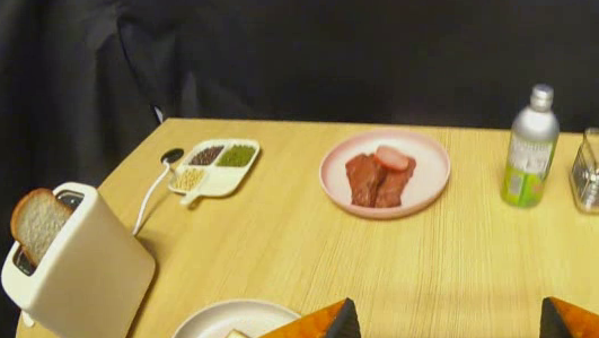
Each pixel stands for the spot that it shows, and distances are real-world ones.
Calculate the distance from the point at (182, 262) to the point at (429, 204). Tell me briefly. Close to 15.4 in.
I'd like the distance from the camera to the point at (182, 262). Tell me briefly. Approximately 21.0 in.
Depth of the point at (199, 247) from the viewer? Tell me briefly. Maybe 21.9 in.
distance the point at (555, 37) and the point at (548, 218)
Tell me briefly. Approximately 14.4 in.
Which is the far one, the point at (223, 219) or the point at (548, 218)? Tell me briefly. I think the point at (223, 219).
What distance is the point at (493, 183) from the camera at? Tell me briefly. Maybe 20.5 in.
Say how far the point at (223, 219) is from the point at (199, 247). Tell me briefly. That's roughly 2.7 in.
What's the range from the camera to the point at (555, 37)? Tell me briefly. About 19.0 in.
